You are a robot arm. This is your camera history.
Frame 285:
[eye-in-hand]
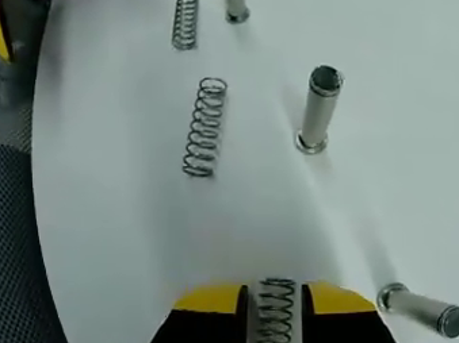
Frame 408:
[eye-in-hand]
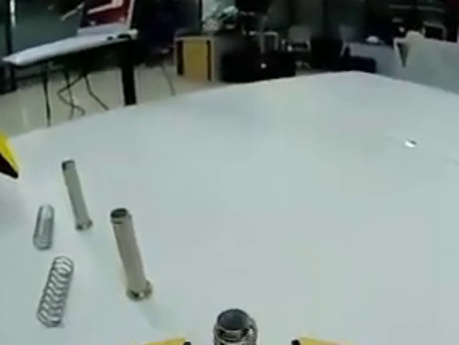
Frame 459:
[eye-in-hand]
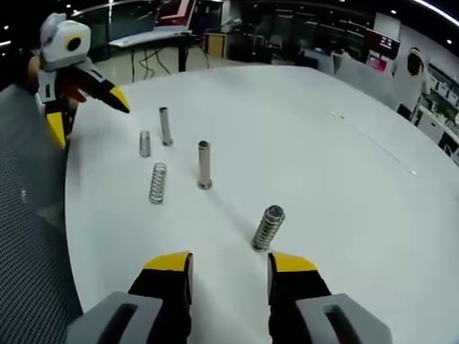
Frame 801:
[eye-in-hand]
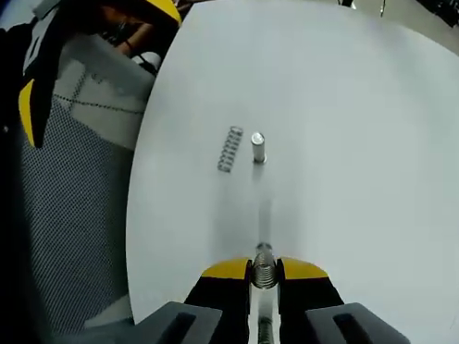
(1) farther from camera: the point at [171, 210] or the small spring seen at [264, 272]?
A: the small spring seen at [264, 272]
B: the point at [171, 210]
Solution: B
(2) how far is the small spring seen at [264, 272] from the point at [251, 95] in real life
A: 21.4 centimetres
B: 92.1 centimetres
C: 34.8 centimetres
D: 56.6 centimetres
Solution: A
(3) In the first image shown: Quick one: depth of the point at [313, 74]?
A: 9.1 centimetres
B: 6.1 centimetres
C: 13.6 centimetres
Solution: A
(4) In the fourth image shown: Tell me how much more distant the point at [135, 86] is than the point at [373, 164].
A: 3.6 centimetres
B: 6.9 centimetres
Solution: B
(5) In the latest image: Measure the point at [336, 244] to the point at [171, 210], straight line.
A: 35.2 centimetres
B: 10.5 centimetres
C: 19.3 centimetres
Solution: C
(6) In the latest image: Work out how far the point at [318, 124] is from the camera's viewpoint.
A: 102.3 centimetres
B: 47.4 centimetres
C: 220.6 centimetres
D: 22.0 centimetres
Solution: D
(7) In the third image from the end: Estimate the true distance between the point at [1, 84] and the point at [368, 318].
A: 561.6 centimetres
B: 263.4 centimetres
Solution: A
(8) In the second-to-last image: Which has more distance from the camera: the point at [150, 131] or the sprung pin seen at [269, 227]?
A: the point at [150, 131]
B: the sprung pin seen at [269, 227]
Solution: A
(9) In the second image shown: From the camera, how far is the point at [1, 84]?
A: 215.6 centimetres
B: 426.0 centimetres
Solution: B
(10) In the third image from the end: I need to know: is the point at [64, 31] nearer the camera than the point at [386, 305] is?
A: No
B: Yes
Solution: A
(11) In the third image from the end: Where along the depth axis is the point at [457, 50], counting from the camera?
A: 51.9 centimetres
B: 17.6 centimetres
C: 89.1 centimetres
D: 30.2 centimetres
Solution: C
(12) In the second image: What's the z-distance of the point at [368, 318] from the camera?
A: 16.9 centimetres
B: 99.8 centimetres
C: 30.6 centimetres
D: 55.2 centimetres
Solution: A
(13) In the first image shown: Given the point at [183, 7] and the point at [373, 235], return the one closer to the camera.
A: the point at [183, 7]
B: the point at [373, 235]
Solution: B
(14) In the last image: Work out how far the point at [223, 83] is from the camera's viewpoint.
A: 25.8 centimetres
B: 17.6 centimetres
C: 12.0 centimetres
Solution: A
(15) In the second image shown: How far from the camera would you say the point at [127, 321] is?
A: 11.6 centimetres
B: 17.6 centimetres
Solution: B
